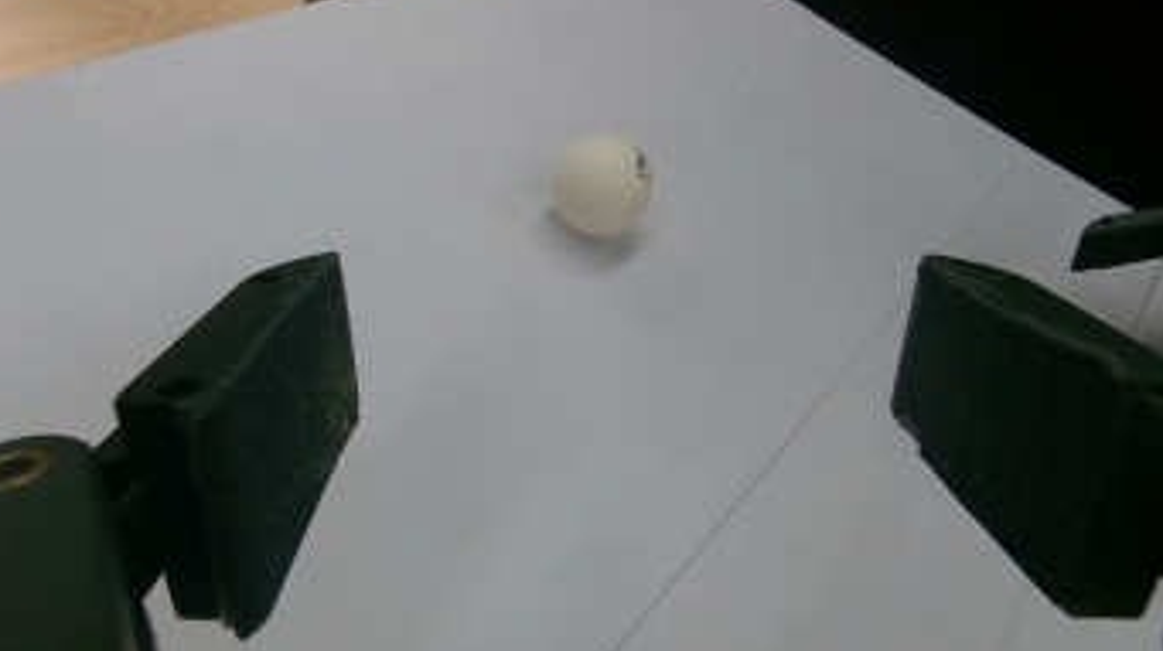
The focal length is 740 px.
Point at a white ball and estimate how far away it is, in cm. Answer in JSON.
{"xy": [601, 175], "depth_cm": 27.6}
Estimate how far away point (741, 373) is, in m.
0.279
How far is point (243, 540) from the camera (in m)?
0.076
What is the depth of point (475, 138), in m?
0.323
